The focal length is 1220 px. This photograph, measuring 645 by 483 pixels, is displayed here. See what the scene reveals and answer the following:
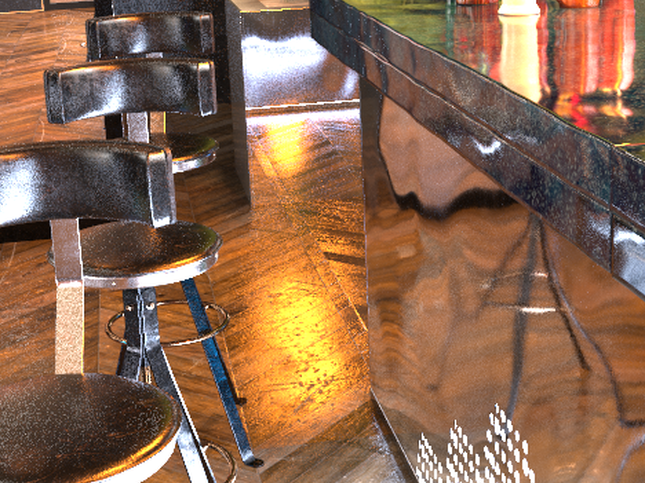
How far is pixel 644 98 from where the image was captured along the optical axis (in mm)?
1512

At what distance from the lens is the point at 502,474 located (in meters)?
2.23

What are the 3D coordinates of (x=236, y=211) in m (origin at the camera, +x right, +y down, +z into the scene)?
(-0.38, -0.13, 5.39)

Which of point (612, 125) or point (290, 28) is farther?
point (290, 28)

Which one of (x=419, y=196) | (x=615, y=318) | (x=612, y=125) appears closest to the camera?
(x=612, y=125)

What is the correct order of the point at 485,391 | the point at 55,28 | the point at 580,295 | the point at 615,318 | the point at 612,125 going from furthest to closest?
the point at 55,28 → the point at 485,391 → the point at 580,295 → the point at 615,318 → the point at 612,125

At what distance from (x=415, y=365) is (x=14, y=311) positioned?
6.31ft

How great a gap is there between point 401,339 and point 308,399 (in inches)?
23.4

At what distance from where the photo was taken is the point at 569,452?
1.86 m

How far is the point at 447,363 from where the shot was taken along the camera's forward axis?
255 centimetres

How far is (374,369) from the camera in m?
3.39

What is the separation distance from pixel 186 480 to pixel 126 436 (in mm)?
1623

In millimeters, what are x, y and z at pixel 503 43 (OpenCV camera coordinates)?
(298, -326, 1997)

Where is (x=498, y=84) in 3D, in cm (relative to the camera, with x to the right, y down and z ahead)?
(24, -21, 164)

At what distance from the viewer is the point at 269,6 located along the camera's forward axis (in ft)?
18.1

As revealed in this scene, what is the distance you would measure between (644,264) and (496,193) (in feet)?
2.85

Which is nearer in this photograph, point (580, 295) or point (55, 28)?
point (580, 295)

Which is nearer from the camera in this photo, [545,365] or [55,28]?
[545,365]

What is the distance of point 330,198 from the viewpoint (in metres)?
5.51

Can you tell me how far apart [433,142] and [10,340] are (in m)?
2.05

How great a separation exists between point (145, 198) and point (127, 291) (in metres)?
0.68

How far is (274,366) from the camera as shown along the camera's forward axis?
12.2ft

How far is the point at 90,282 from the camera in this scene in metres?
2.14
